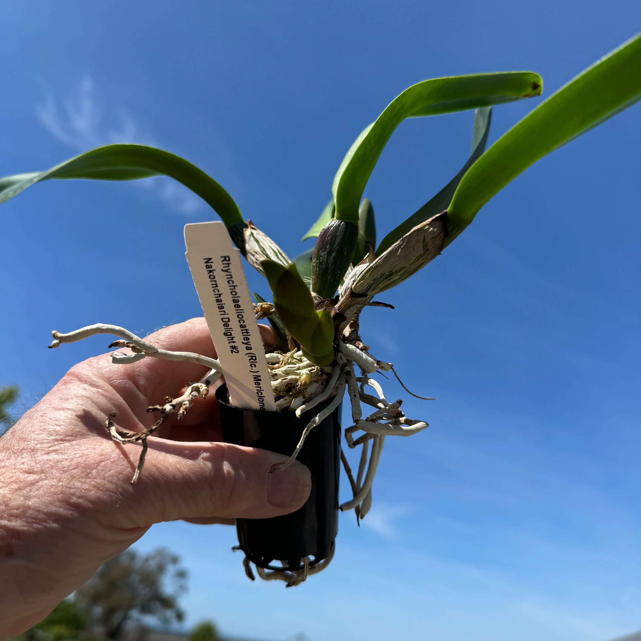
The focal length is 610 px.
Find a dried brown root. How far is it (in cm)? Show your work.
Position in the image: (164, 415)
Opposite edges: (121, 443), (219, 374)
Size in pixels = sqrt((219 - 121)^2 + (443 - 374)^2) = 120 px
Real size: about 4.2 cm
Depth = focal length * real size / size in pixels = 610 * 4.2 / 120 = 21.4 cm
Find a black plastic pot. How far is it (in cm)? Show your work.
Position in the image: (325, 482)
Opposite edges: (278, 411), (302, 566)
Size in pixels = sqrt((302 - 278)^2 + (566 - 411)^2) = 157 px
Real size: about 6.5 cm
Depth = focal length * real size / size in pixels = 610 * 6.5 / 157 = 25.3 cm
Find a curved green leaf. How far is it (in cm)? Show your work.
Position in the image: (414, 107)
Opposite edges: (332, 186), (526, 71)
Size in pixels = sqrt((526 - 332)^2 + (186 - 71)^2) = 226 px
Real size: about 9.6 cm
Depth = focal length * real size / size in pixels = 610 * 9.6 / 226 = 25.9 cm
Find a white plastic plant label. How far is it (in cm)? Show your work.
Position in the image: (229, 314)
Opposite edges: (201, 222), (257, 409)
Size in pixels = sqrt((257 - 201)^2 + (409 - 222)^2) = 195 px
Real size: about 7.0 cm
Depth = focal length * real size / size in pixels = 610 * 7.0 / 195 = 21.9 cm
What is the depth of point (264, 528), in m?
0.253
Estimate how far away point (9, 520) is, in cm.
21.3
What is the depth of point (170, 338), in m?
0.298
